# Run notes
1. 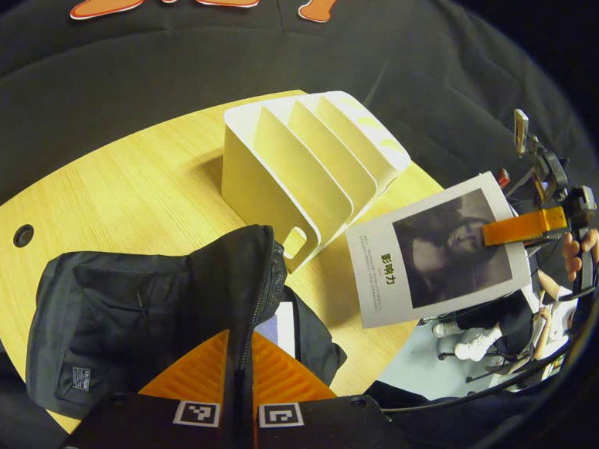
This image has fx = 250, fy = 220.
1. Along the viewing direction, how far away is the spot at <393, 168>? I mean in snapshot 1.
18.8 inches
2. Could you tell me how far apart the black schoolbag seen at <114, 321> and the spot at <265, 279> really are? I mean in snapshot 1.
10.5 inches
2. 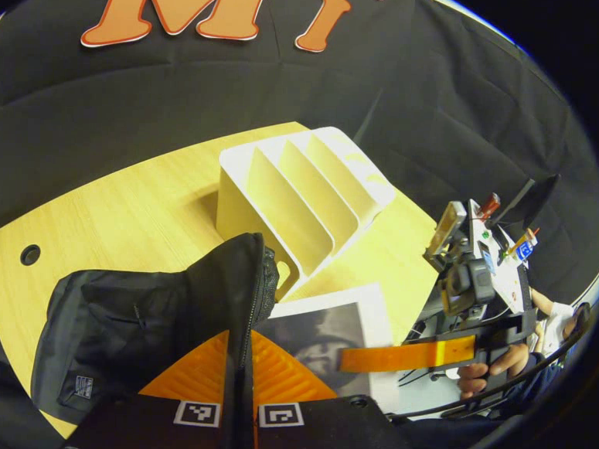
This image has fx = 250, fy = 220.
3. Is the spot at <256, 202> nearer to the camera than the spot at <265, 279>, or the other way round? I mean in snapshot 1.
The spot at <265, 279>
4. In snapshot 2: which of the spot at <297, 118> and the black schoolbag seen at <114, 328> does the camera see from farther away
The spot at <297, 118>
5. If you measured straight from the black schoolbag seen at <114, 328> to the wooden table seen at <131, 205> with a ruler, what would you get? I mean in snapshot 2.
13.0 inches
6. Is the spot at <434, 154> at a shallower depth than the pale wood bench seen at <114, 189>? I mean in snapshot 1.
No
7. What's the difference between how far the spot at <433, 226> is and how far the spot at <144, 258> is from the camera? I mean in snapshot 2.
15.4 inches
